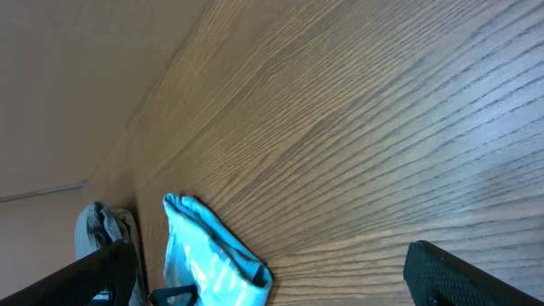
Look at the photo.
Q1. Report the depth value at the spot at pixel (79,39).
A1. 40.9 centimetres

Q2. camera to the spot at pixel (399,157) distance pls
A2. 24.8 centimetres

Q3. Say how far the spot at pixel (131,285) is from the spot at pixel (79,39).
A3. 44.3 centimetres

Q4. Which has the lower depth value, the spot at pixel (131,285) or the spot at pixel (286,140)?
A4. the spot at pixel (131,285)

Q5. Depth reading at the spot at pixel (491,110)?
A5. 20.2 centimetres

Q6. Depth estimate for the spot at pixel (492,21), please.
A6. 20.0 centimetres

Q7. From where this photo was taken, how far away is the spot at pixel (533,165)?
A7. 18.8 centimetres

